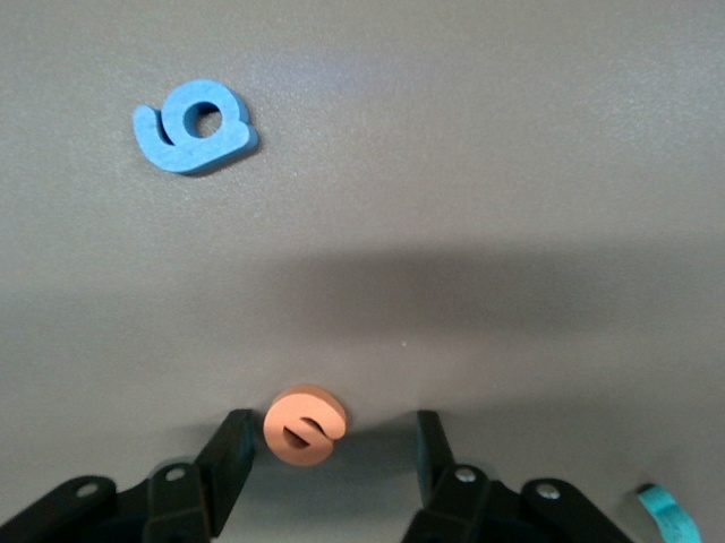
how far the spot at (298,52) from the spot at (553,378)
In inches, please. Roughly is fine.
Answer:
5 in.
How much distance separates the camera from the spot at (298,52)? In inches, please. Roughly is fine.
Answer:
5 in.
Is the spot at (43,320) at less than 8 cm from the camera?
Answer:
No.
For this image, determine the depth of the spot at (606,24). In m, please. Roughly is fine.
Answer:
0.14 m.
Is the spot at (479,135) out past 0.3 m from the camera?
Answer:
No.
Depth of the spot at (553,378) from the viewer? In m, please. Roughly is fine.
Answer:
0.15 m.
